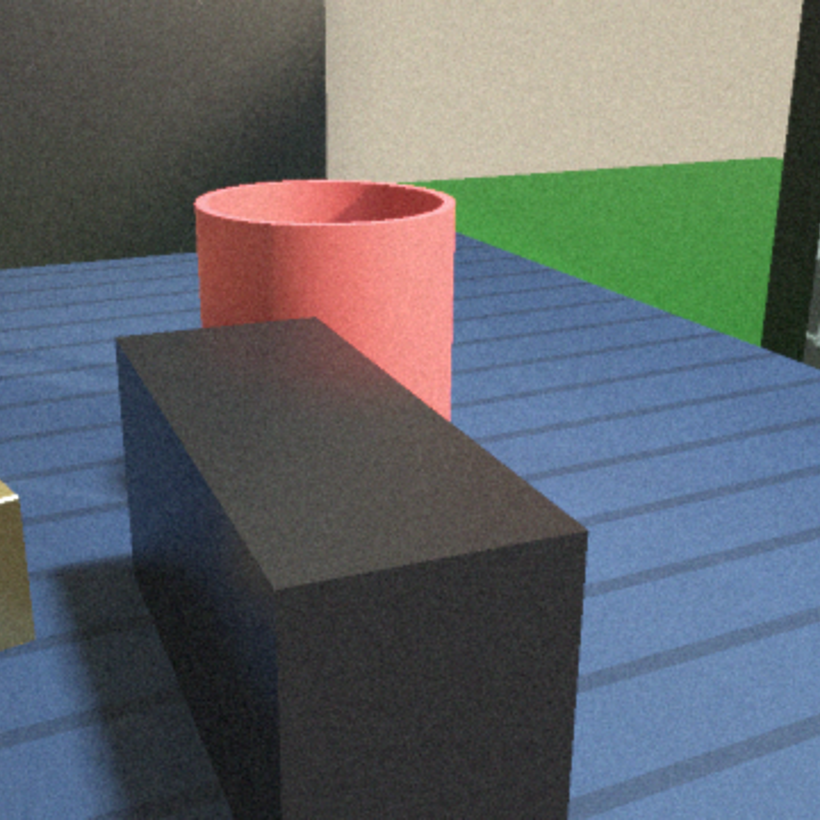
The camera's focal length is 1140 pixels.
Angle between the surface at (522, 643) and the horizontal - 90 deg
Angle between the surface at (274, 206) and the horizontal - 90 deg
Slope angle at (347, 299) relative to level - 90 deg
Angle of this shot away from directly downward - 70 deg
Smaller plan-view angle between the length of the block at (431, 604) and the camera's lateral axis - 67 deg
